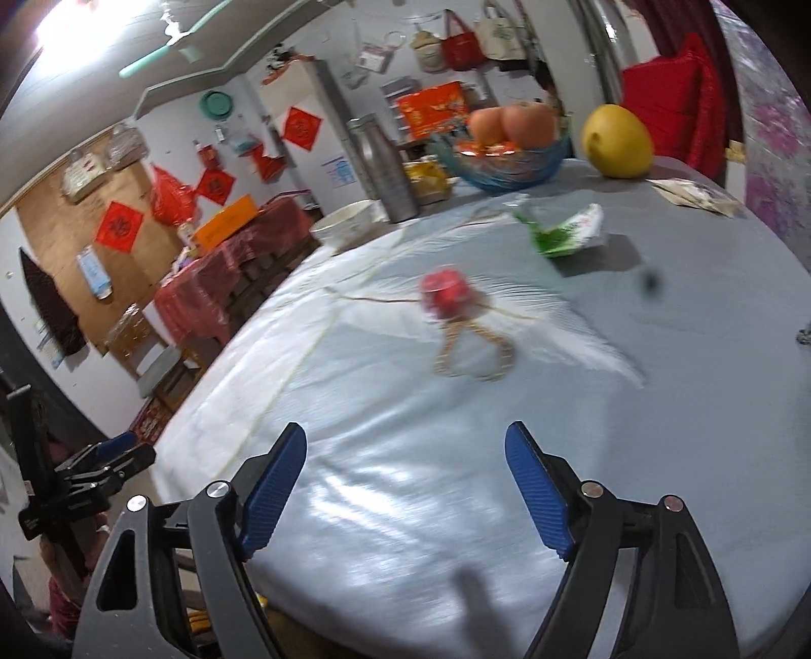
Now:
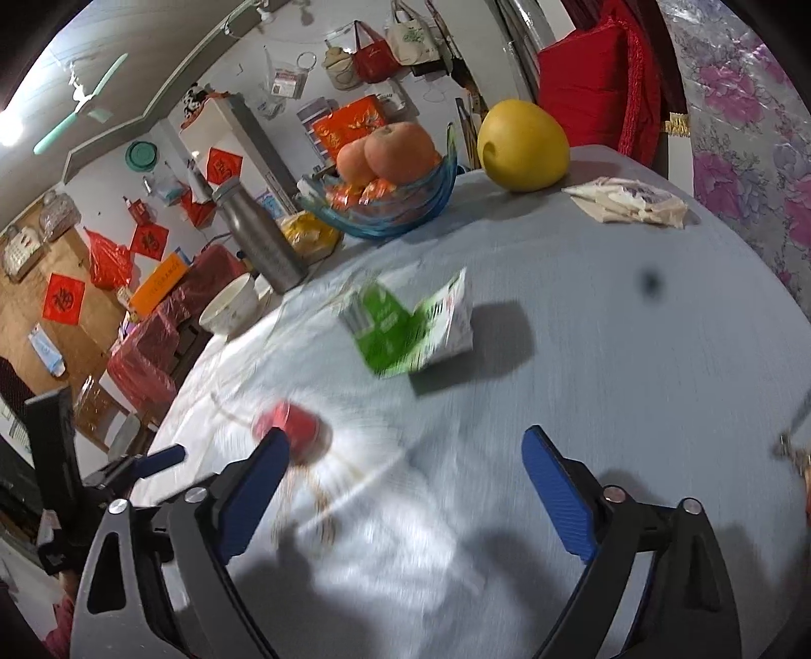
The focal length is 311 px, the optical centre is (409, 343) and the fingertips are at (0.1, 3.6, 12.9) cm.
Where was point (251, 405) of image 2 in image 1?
[385, 288]
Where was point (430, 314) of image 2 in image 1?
[566, 229]
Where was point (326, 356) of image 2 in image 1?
[470, 255]
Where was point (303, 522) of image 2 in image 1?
[472, 354]
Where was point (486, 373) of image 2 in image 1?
[612, 268]
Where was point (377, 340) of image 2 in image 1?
[539, 236]
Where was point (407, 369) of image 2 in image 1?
[567, 248]
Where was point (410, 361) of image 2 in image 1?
[567, 246]
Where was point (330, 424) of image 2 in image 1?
[487, 293]
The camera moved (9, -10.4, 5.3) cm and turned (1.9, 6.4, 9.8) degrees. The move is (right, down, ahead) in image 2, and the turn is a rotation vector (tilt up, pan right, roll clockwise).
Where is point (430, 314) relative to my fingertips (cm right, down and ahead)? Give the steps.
Match in image 1: (566, 229)
Lens distortion: too large to triangulate
Depth by eye ≈ 22.2 cm
Right of the camera = (x − centre x) × depth ÷ focal length = (430 − 409) × 22.2 ÷ 311 = 1.5 cm
Down from the camera = (y − centre y) × depth ÷ focal length = (314 − 343) × 22.2 ÷ 311 = -2.1 cm
Offset = (right, down, depth) − fingertips = (1.5, -2.1, 22.2) − (0.1, 3.6, 12.9) = (1.4, -5.7, 9.3) cm
Between the fingers? no
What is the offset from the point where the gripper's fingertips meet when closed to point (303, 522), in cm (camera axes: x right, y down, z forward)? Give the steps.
Match in image 1: (472, 354)
Lens distortion: too large to triangulate
Depth by eye ≈ 16.7 cm
Right of the camera ≈ -6.8 cm
Down from the camera ≈ 11.4 cm
Offset = (right, down, depth) − fingertips = (-6.8, 11.4, 16.7) − (0.1, 3.6, 12.9) = (-6.9, 7.8, 3.8) cm
Between the fingers? no
